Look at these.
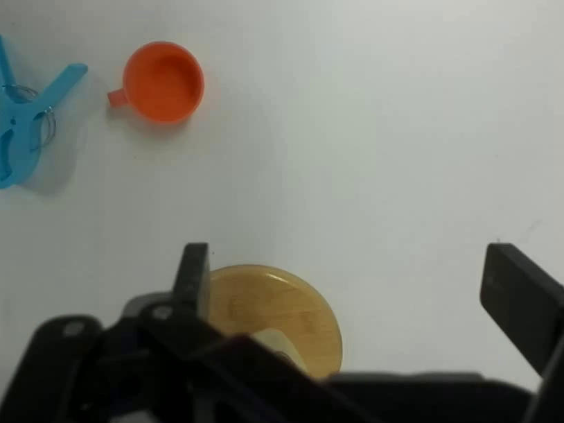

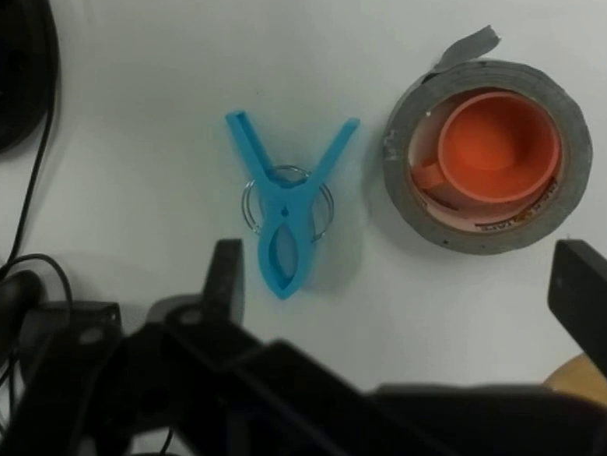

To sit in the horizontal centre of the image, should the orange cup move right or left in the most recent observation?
left

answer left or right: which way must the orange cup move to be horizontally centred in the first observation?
right

